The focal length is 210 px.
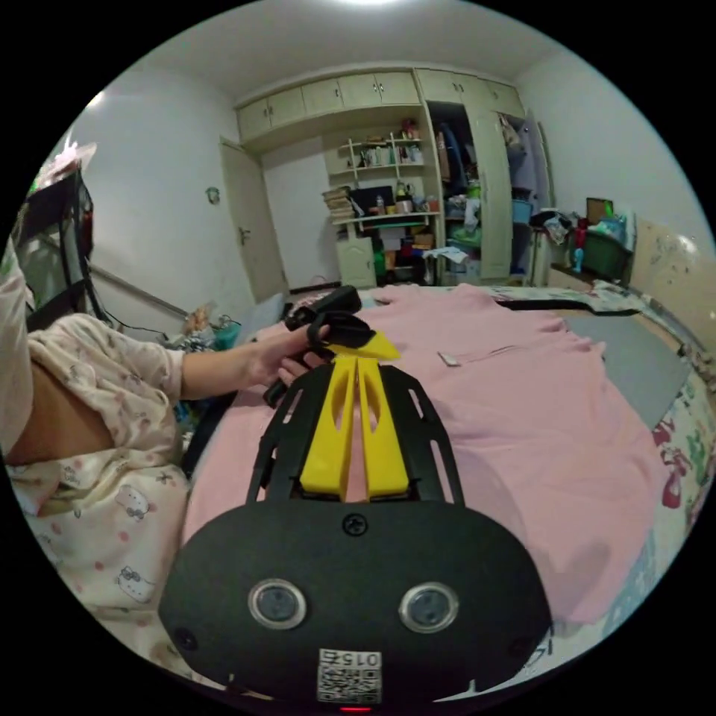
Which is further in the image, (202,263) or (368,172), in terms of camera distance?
(368,172)

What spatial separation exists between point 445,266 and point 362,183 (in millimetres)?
1791

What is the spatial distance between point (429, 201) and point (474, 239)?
799 mm

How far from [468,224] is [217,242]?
10.309ft

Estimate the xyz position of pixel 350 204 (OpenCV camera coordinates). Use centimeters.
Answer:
(-8.9, -209.6, 235.5)

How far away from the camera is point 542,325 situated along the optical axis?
0.425 metres

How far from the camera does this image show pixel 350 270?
288.4 centimetres

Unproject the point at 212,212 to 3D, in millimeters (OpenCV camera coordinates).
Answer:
(-1670, -1718, 1702)

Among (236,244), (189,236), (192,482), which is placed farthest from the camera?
(236,244)

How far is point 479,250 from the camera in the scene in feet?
8.005

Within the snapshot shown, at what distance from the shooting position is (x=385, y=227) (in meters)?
2.665

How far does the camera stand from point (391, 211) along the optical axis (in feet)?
7.838

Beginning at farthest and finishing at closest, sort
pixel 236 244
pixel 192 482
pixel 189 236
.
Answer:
pixel 236 244 → pixel 189 236 → pixel 192 482

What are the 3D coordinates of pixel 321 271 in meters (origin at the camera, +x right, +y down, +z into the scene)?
(-0.638, -1.608, 3.507)

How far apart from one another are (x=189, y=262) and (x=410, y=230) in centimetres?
283.4

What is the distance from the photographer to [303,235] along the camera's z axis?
311.2 centimetres

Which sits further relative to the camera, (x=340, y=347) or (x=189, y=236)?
(x=189, y=236)

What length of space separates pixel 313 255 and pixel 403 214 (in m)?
1.707

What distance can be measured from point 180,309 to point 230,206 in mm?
1570

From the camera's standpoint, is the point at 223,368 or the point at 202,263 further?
the point at 202,263

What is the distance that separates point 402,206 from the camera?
7.521ft

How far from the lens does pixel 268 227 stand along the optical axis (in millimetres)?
2894

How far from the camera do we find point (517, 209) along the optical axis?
1987 mm
